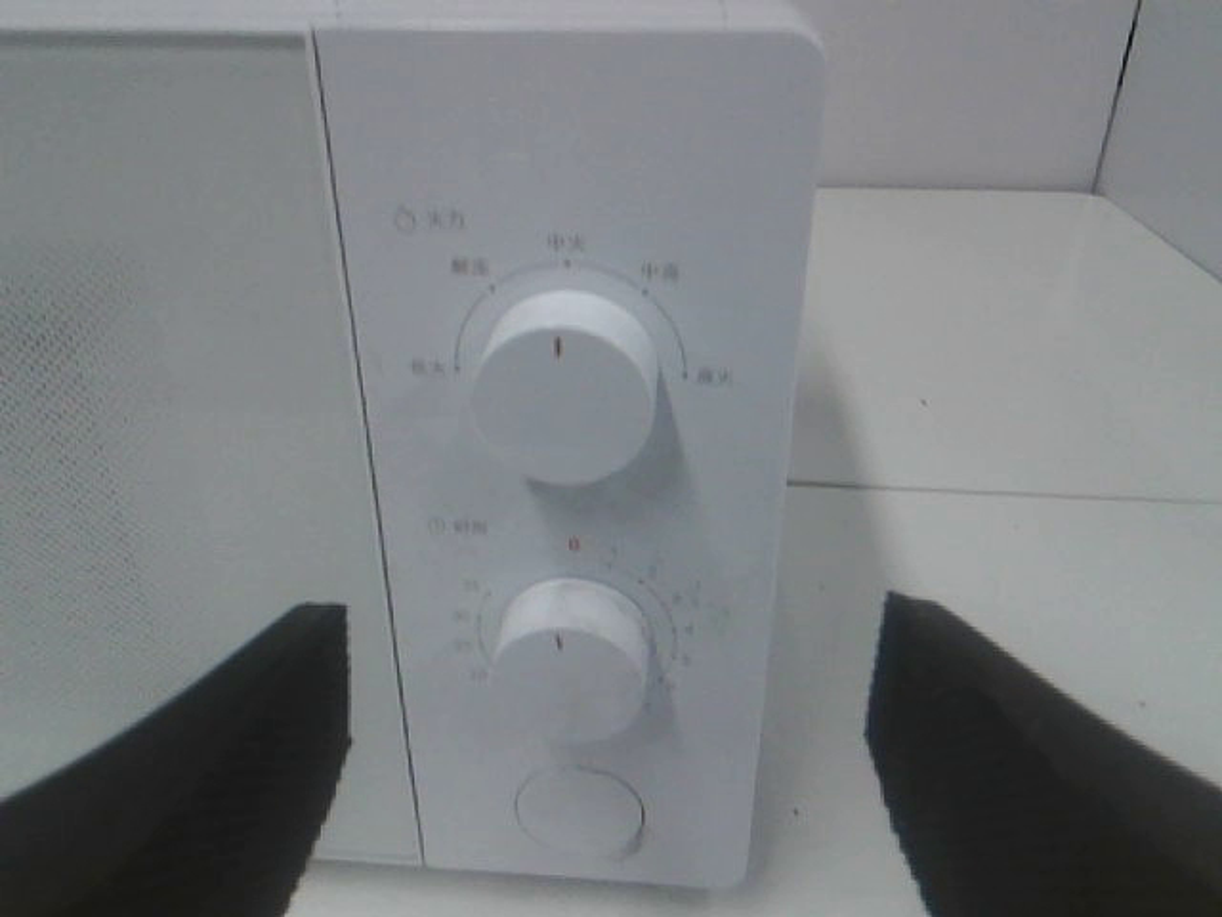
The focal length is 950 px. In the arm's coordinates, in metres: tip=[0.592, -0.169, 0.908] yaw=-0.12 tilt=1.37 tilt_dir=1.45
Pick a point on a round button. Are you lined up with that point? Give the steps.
Round button: pixel (566, 383)
Going straight down, the gripper lands: below the picture
Error right in the picture ~ -0.007 m
Error up in the picture ~ 0.074 m
Picture right, in the arm's axes = (cos(yaw), sin(yaw)) = (cos(-0.12), sin(-0.12)) = (0.993, -0.120)
Picture up, in the arm's axes = (-sin(yaw), cos(yaw)) = (0.120, 0.993)
Move = error right * picture right + error up * picture up = -0.007 * (0.993, -0.120) + 0.074 * (0.120, 0.993) = (0.002, 0.074) m
Goal = tip + move = (0.592, -0.169) + (0.002, 0.074) = (0.594, -0.095) m
Distance to move = sqrt(0.002**2 + 0.074**2) = 0.074 m
Lined up (within 0.02 m)? 0.074 >= 0.02, so no
